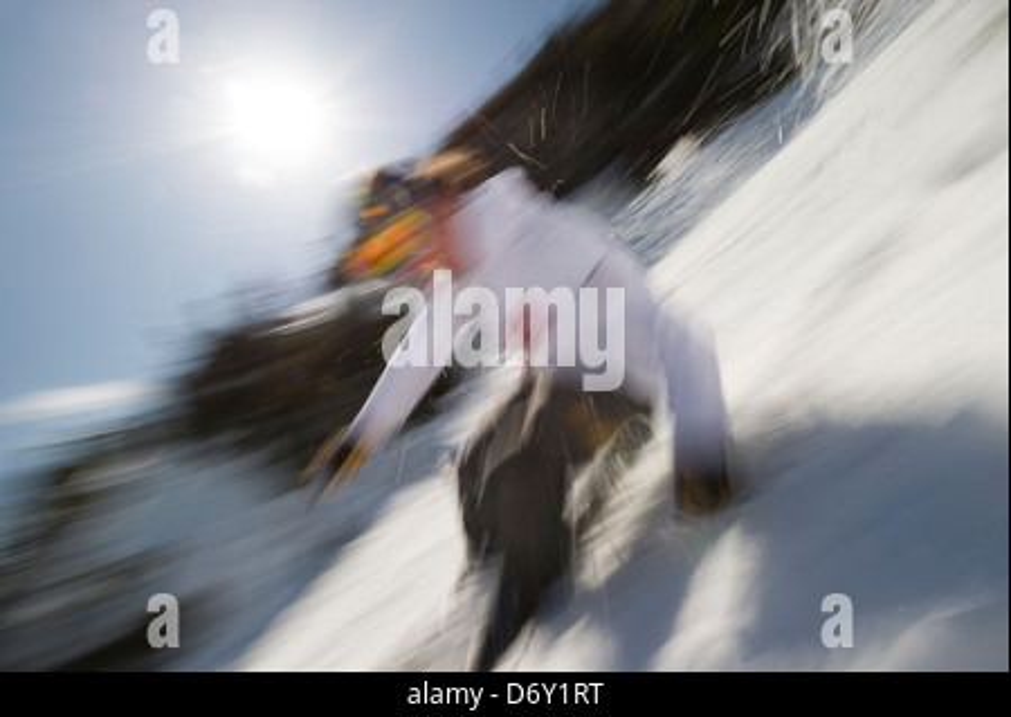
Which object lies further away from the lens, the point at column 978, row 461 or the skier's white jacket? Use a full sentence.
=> Looking at the point at column 978, row 461 and the skier's white jacket, the one further back is the skier's white jacket.
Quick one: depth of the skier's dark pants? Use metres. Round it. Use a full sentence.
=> The depth at the skier's dark pants is 1.3 m.
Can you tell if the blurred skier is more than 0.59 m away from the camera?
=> yes
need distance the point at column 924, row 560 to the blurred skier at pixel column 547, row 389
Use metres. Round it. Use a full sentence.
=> The 3D distance between the point at column 924, row 560 and the blurred skier at pixel column 547, row 389 comes to 0.7 m.
